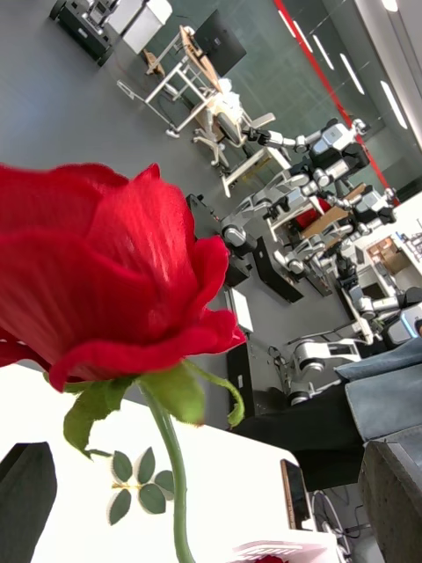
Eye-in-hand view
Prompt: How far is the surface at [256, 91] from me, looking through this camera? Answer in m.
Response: 5.561 m

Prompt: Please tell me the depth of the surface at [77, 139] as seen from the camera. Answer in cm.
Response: 241.3 cm

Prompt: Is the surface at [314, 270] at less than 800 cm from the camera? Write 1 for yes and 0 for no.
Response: 1

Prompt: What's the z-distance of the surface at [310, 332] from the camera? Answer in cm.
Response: 406.8 cm

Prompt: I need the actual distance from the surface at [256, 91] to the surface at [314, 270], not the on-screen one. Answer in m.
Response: 3.054 m

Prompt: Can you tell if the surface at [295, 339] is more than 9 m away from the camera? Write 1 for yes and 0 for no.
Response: 0

